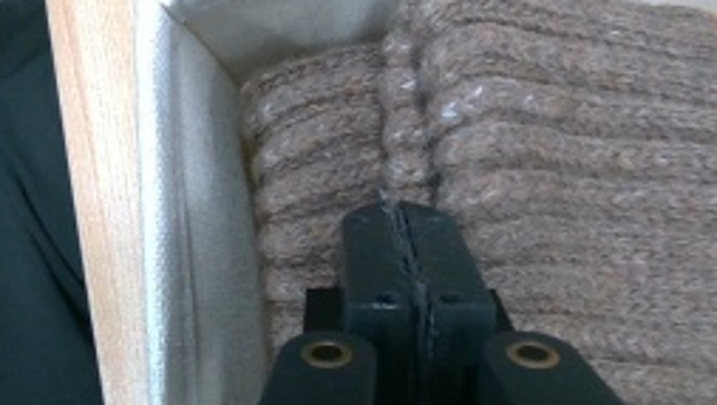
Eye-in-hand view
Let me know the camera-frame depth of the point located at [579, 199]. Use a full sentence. The point located at [579, 199] lies at roughly 11.2 cm from the camera.
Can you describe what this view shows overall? A dark two-part gripper reaches over a ribbed, knitted item that lies inside a fabric-lined container. A strip of light wood runs along the left, with something dark beyond it.
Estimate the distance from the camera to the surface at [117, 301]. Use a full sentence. The distance between the lens and the surface at [117, 301] is 19.5 cm.
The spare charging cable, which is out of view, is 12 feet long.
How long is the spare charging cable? 12 feet
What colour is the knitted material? It is a greyish brown.
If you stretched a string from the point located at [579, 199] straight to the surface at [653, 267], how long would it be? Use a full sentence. From the point located at [579, 199] to the surface at [653, 267] it is 1.8 cm.
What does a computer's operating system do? Manages its hardware and runs programs.
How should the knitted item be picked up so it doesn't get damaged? Pinch it gently, without snagging the yarn.
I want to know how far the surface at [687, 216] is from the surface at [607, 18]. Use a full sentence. In the real scene, the surface at [687, 216] and the surface at [607, 18] are separated by 3.9 cm, point to point.
